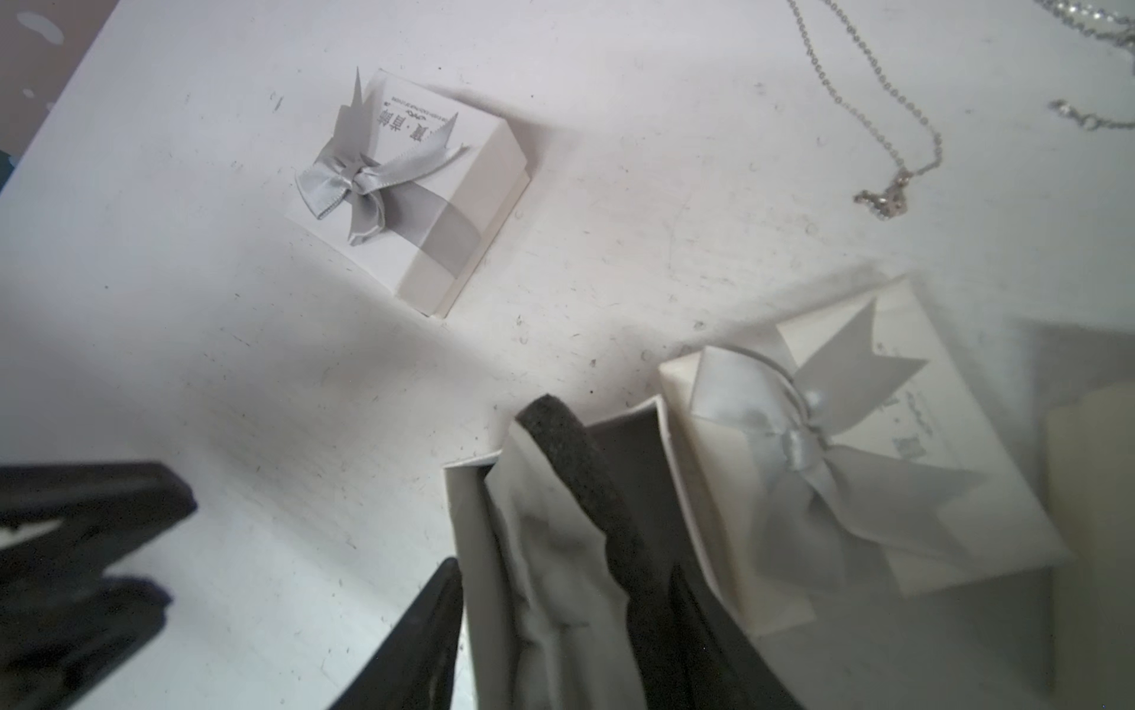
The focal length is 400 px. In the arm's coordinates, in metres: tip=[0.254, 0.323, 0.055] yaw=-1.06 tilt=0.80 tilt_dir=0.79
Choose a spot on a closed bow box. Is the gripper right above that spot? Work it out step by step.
Closed bow box: at (418, 184)
Where the gripper would land: (603, 549)
Offset right in the image ≈ -0.059 m
Offset up in the image ≈ 0.119 m
Image right, in the arm's axes = (cos(yaw), sin(yaw)) = (cos(-1.06), sin(-1.06)) = (0.489, -0.872)
Image up, in the arm's axes = (-sin(yaw), cos(yaw)) = (0.872, 0.489)
Move = offset right × image right + offset up × image up = -0.059 × (0.489, -0.872) + 0.119 × (0.872, 0.489) = (0.075, 0.110) m
New position = tip + move = (0.254, 0.323) + (0.075, 0.110) = (0.329, 0.433) m
Length of the move = √(0.075² + 0.110²) = 0.133 m
Lined up (within 0.02 m)? 0.133 ≥ 0.02, so no
